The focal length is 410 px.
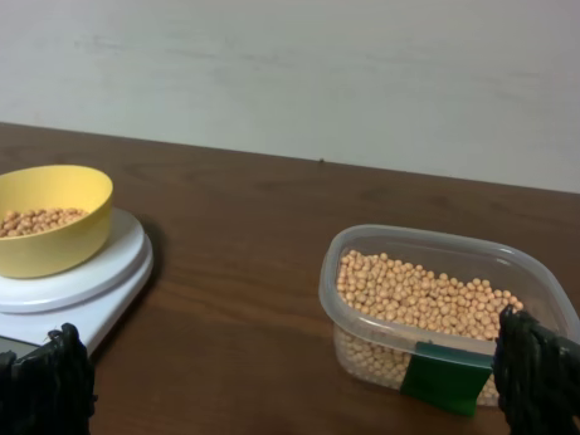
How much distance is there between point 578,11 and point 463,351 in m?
0.46

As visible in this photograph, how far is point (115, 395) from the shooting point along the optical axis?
0.27 meters

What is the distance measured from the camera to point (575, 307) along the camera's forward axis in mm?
369

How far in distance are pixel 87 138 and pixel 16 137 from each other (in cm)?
11.0

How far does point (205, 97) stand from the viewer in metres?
0.60

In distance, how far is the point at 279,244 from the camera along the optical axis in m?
0.43

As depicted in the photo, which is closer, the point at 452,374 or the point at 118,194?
the point at 452,374

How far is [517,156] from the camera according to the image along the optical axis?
0.56 m

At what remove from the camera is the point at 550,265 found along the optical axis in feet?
1.39

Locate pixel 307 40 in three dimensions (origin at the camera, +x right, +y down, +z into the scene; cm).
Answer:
(2.3, -23.4, 54.0)

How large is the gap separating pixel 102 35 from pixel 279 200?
0.36 meters

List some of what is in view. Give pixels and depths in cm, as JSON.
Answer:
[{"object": "flat white scale", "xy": [59, 288], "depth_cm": 29.7}]

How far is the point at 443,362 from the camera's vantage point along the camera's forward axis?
0.787 feet

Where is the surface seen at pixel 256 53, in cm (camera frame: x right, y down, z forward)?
(-4.7, -22.6, 55.9)

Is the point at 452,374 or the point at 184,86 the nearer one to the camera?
the point at 452,374

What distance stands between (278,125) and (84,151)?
0.962ft

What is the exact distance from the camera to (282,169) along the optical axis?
589 millimetres
